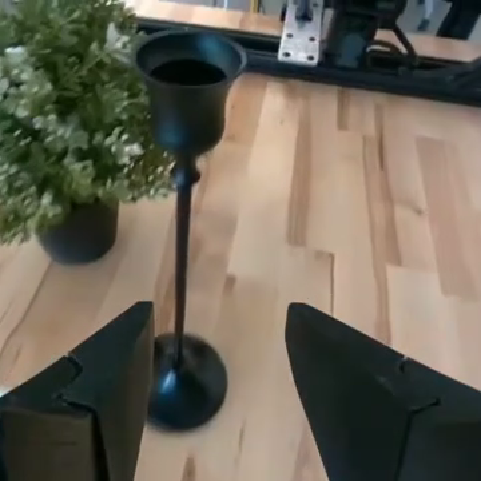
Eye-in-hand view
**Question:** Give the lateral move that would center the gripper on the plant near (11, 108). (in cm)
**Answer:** left: 9.1

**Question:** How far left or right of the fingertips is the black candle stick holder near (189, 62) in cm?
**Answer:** left: 0.8

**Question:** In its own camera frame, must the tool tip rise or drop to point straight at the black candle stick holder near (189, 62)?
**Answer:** up

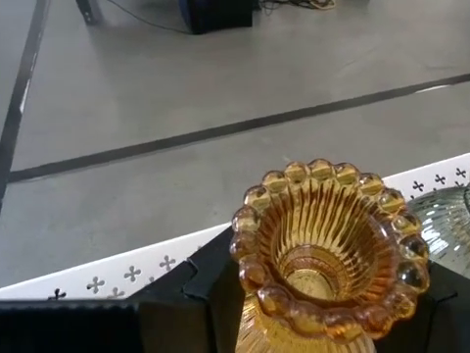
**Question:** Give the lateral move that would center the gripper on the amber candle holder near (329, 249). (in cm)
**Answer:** right: 0.8

